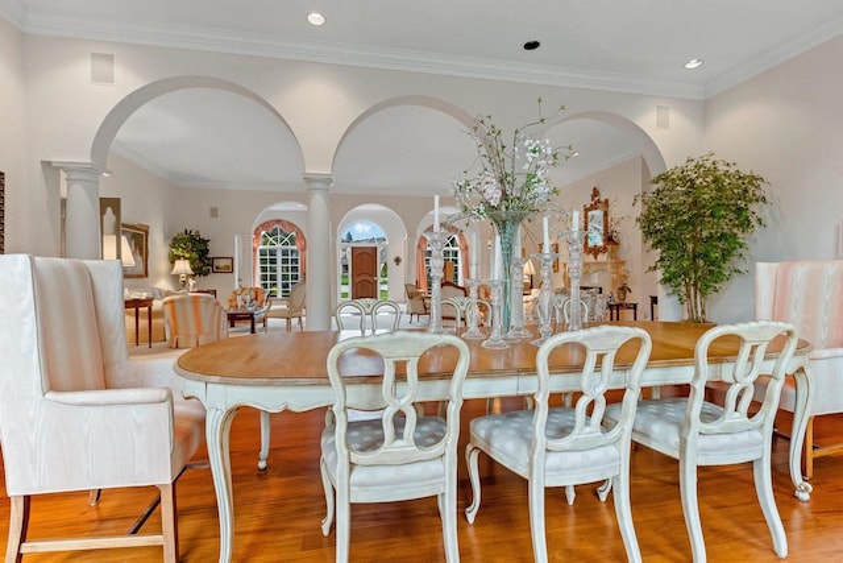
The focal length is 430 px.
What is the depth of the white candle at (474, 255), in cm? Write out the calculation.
Edge pixels: (474, 231), (473, 279)
Actual size ~ 27.4 cm
Apparent size = sqrt((474 - 473)**2 + (279 - 231)**2) = 48 px
Depth = focal length * actual size / apparent size = 430 * 27.4 / 48 = 245.5 cm
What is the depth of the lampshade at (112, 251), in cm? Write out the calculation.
Edge pixels: (123, 234), (123, 267)
Actual size ~ 29.2 cm
Apparent size = 267 - 234 = 33 px
Depth = focal length * actual size / apparent size = 430 * 29.2 / 33 = 380.5 cm
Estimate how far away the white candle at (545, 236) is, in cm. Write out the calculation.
Edge pixels: (546, 215), (546, 253)
Actual size ~ 18.5 cm
Apparent size = 253 - 215 = 38 px
Depth = focal length * actual size / apparent size = 430 * 18.5 / 38 = 209.3 cm
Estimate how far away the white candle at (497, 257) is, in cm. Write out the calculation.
Edge pixels: (498, 234), (496, 280)
Actual size ~ 22.6 cm
Apparent size = sqrt((498 - 496)**2 + (280 - 234)**2) = 46 px
Depth = focal length * actual size / apparent size = 430 * 22.6 / 46 = 211.3 cm
